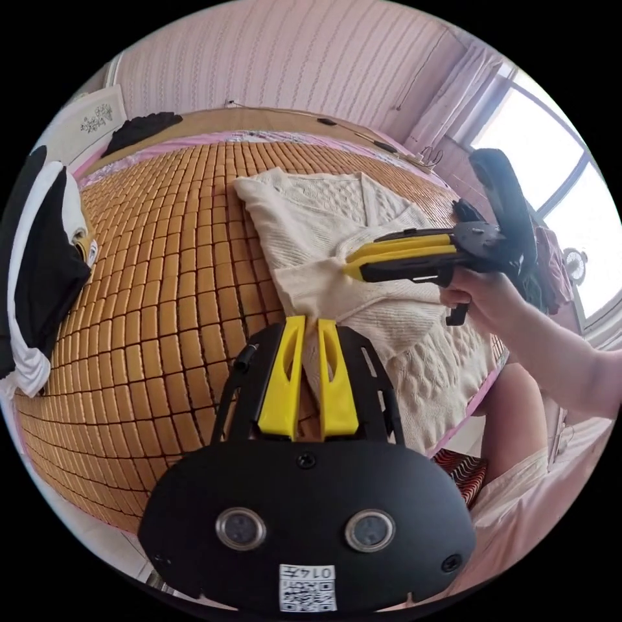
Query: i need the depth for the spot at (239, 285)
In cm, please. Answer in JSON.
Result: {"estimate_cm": 22.2}
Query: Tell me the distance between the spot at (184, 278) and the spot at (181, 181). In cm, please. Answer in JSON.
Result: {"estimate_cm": 29.3}
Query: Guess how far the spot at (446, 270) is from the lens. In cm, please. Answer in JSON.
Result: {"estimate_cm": 12.8}
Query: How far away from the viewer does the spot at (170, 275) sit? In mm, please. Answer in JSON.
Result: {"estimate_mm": 201}
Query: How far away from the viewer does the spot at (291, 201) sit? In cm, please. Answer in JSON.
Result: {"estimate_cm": 29.9}
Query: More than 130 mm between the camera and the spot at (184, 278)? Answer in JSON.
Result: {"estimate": true}
